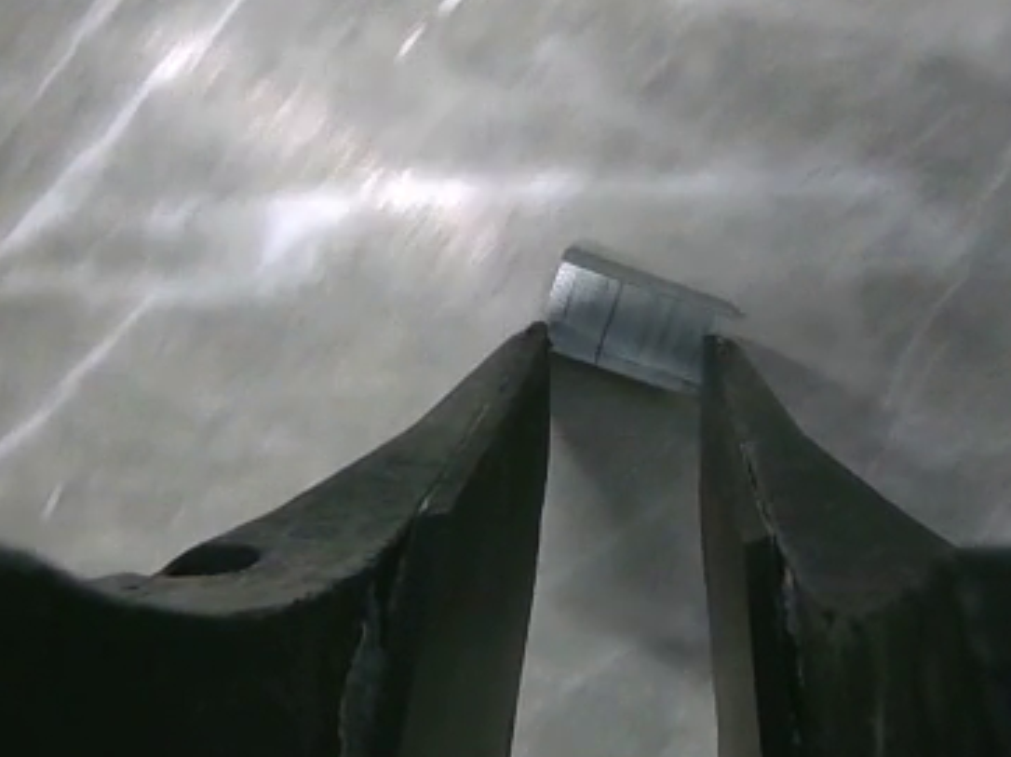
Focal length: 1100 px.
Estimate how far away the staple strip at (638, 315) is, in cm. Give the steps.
True size ≈ 1.4 cm
Opposite edges: (617, 372), (653, 278)
Size in the image = √((653 - 617)² + (372 - 278)²) = 101 px
Depth = focal length × true size / size in the image = 1100 × 1.4 / 101 = 15.2 cm
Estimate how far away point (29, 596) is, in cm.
3.5
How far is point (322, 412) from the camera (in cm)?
15.8
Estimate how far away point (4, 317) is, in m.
0.159
